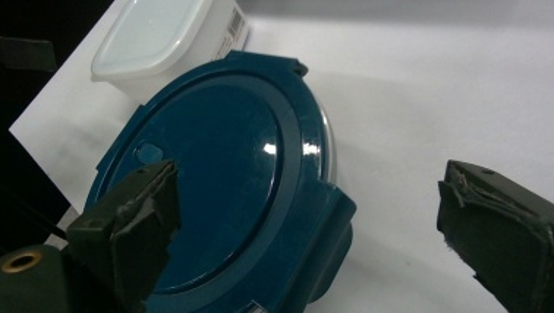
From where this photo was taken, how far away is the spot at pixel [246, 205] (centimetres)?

13.0 centimetres

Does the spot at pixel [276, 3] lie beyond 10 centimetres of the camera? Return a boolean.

true

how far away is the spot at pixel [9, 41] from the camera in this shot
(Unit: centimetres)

25.8 centimetres

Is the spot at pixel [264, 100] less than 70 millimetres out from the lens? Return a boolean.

false

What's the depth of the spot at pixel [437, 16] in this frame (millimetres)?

211 millimetres

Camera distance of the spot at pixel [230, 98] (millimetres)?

165 millimetres

